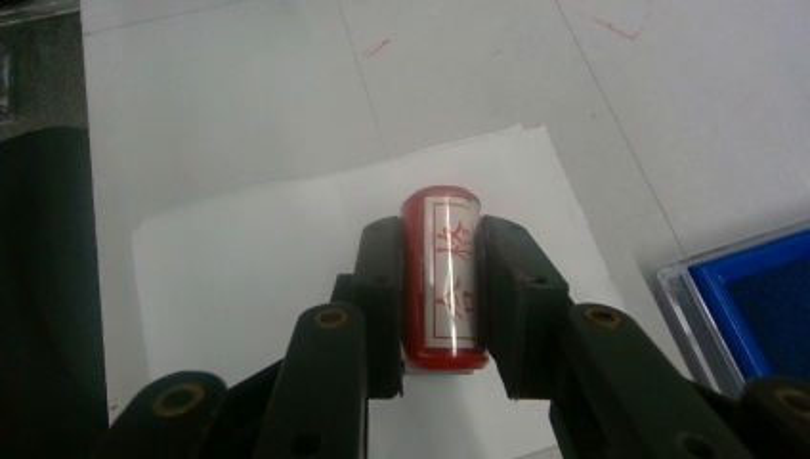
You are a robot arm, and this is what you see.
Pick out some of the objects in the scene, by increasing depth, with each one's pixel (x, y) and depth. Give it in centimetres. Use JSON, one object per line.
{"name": "blue ink pad", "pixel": [757, 299], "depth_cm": 12.6}
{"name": "white paper sheet", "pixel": [224, 282], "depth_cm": 14.1}

